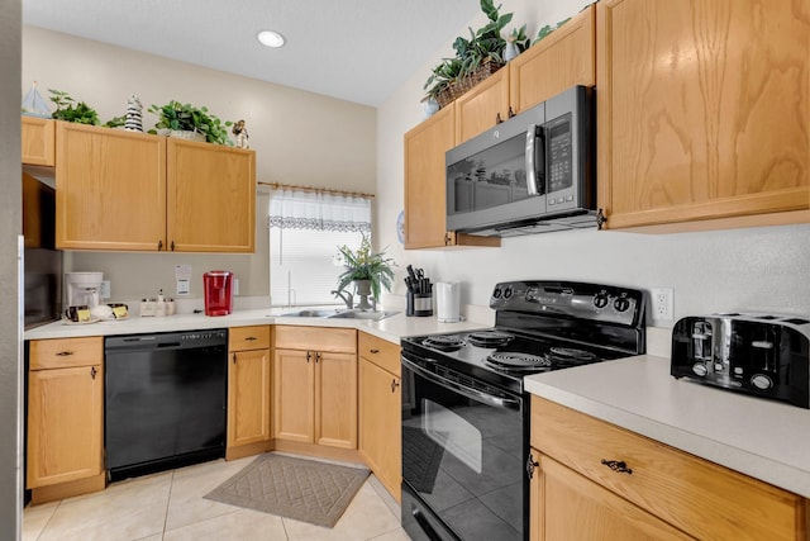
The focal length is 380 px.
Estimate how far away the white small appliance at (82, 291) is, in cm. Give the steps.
Endpoints: (65, 281), (103, 281)
Physical size ≈ 24.8 cm
Size in the image = 103 − 65 = 38 px
Depth = focal length × physical size ÷ size in the image = 380 × 24.8 ÷ 38 = 248.0 cm
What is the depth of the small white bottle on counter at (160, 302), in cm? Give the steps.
Endpoints: (161, 288), (160, 316)
Physical size ≈ 19.7 cm
Size in the image = √((161 − 160)² + (316 − 288)²) = 28 px
Depth = focal length × physical size ÷ size in the image = 380 × 19.7 ÷ 28 = 267.4 cm
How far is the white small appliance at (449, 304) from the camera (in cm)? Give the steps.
Endpoints: (447, 281), (448, 323)
Physical size ≈ 25.7 cm
Size in the image = √((448 − 447)² + (323 − 281)²) = 42 px
Depth = focal length × physical size ÷ size in the image = 380 × 25.7 ÷ 42 = 232.5 cm
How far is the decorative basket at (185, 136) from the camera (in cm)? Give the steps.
Endpoints: (168, 133), (206, 138)
Physical size ≈ 26.7 cm
Size in the image = √((206 − 168)² + (138 − 133)²) = 38 px
Depth = focal length × physical size ÷ size in the image = 380 × 26.7 ÷ 38 = 267.0 cm
